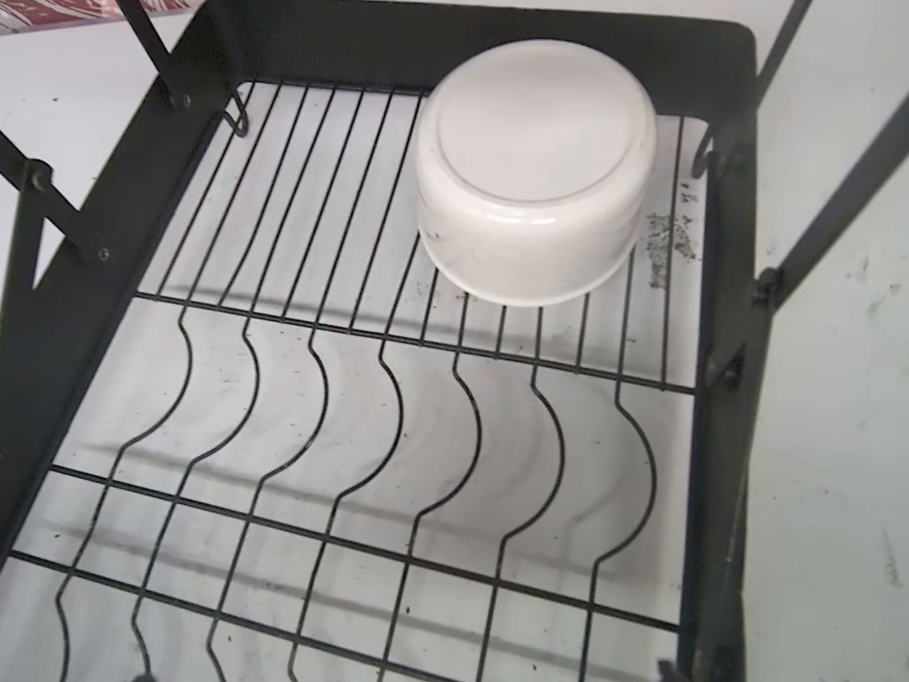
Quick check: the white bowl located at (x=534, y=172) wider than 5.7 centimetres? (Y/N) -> Y.
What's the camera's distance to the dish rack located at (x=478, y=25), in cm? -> Roughly 28.7 centimetres from the viewpoint.
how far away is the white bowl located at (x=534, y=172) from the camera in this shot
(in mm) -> Maybe 226 millimetres.
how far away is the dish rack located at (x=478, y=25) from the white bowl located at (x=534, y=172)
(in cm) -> approx 11.0 centimetres
